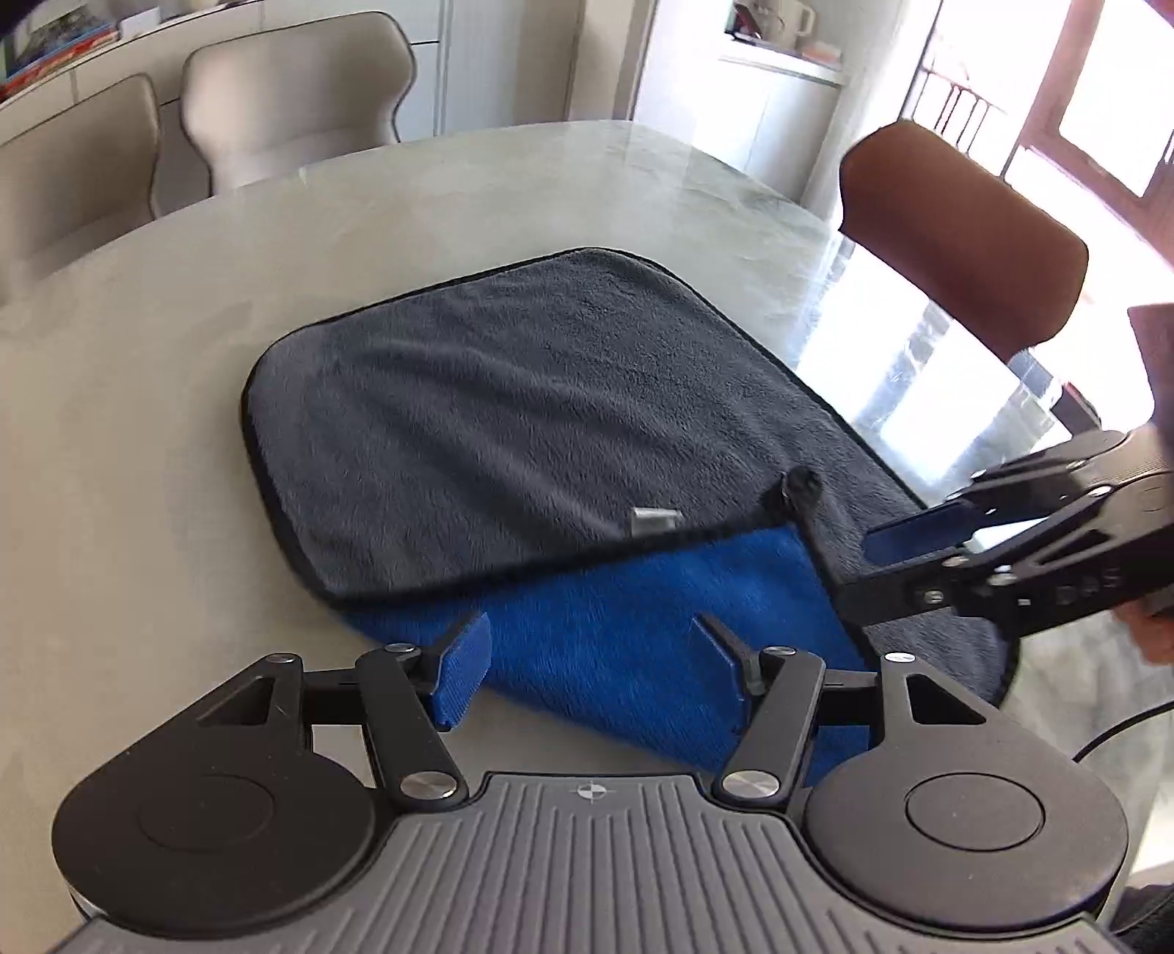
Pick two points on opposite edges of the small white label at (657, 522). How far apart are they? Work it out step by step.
Real size ~ 2.3 cm
Edge pixels: (629, 522), (681, 522)
Size in pixels = 681 - 629 = 52 px
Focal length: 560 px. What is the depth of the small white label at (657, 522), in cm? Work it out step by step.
Distance = focal length * real size / size in pixels = 560 * 2.3 / 52 = 24.8 cm
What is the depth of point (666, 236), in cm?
42.0
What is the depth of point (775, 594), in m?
0.220
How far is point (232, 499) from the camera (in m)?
0.216
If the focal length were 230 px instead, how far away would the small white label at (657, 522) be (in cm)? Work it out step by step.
Distance = focal length * real size / size in pixels = 230 * 2.3 / 52 = 10.2 cm
